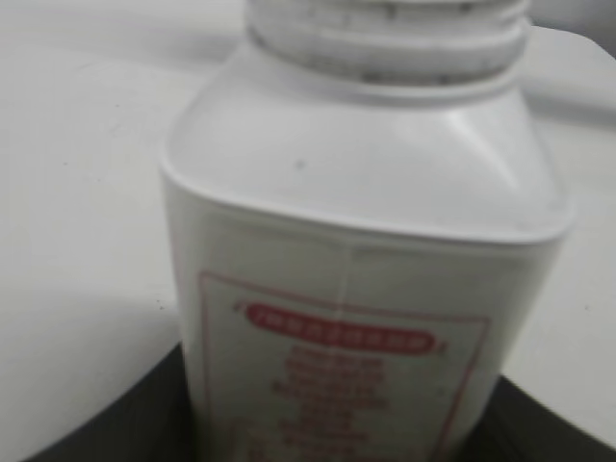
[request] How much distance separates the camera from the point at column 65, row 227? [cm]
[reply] Approx. 16.9 cm.
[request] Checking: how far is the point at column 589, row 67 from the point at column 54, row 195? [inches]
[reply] Approx. 15.8 in.
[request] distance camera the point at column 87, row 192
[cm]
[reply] Approx. 18.6 cm.
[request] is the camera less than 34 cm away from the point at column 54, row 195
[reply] Yep.
